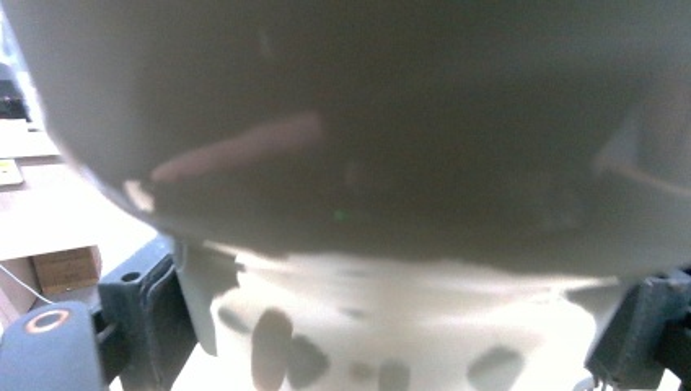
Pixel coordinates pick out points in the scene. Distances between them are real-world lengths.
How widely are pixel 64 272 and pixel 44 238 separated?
0.43 m

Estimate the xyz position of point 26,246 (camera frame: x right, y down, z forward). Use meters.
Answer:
(-1.124, 0.185, 1.241)

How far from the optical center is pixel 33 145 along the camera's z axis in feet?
3.76

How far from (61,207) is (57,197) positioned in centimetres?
3.7

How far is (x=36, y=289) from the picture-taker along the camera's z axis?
1.51 m

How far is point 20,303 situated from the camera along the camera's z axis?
4.593 ft

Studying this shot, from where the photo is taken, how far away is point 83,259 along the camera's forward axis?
63.37 inches

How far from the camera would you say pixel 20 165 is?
45.49 inches

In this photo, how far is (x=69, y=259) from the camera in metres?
1.57

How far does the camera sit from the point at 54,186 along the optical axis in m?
1.21

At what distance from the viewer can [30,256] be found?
1483 mm

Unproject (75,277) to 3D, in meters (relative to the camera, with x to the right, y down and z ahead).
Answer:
(-1.235, 0.383, 1.611)

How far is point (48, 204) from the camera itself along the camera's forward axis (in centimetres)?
122.2

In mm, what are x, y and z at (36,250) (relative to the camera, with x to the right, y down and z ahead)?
(-1102, 199, 1256)

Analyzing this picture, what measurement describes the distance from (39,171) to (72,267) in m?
0.62
